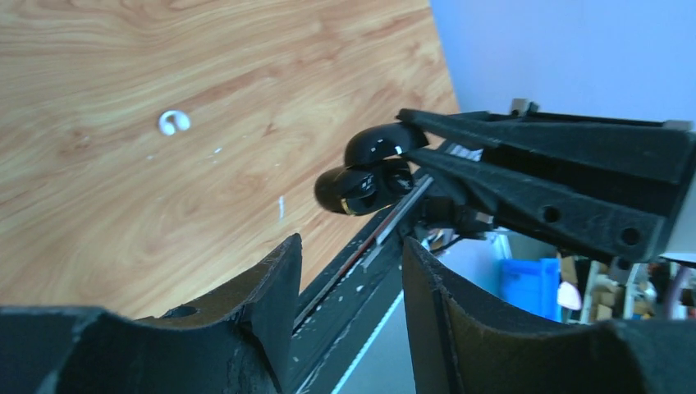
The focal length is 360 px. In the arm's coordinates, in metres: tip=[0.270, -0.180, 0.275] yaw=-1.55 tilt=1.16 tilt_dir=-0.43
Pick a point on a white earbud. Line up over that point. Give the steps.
White earbud: at (170, 127)
Spot straight below the gripper: (150, 231)
Error right in the image ≈ 0.010 m
Error up in the image ≈ 0.102 m
Image right, in the arm's axes = (cos(yaw), sin(yaw)) = (cos(-1.55), sin(-1.55)) = (0.021, -1.000)
Image up, in the arm's axes = (-sin(yaw), cos(yaw)) = (1.000, 0.021)
Move = error right × image right + error up × image up = 0.010 × (0.021, -1.000) + 0.102 × (1.000, 0.021) = (0.102, -0.008) m
New position = tip + move = (0.270, -0.180) + (0.102, -0.008) = (0.372, -0.188) m
Length of the move = √(0.102² + (-0.008)²) = 0.102 m
Lined up before the move (within 0.02 m)? 0.102 ≥ 0.02, so no
